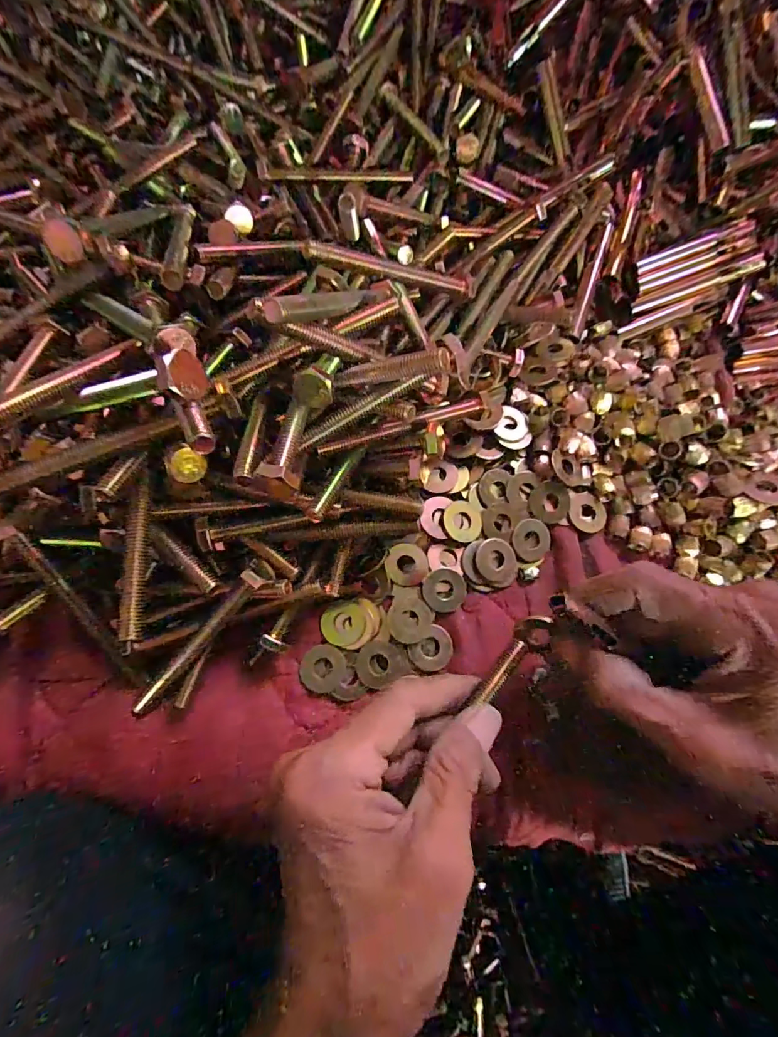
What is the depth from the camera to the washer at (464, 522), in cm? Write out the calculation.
Edge pixels: (462, 500), (462, 544)
True size across the view ≈ 2.5 cm
Size in pixels = 544 - 500 = 44 px
Focal length ≈ 460 px
Distance = focal length · true size / size in pixels = 460 · 2.5 / 44 = 26.1 cm
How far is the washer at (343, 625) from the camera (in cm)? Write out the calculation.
Edge pixels: (347, 600), (347, 650)
True size across the view ≈ 2.7 cm
Size in pixels = 650 - 600 = 50 px
Distance = focal length · true size / size in pixels = 460 · 2.7 / 50 = 24.8 cm
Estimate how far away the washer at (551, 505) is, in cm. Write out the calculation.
Edge pixels: (548, 480), (548, 525)
True size across the view ≈ 2.7 cm
Size in pixels = 525 - 480 = 45 px
Distance = focal length · true size / size in pixels = 460 · 2.7 / 45 = 27.6 cm
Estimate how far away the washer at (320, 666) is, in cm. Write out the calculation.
Edge pixels: (322, 643), (322, 695)
True size across the view ≈ 2.8 cm
Size in pixels = 695 - 643 = 52 px
Distance = focal length · true size / size in pixels = 460 · 2.8 / 52 = 24.8 cm
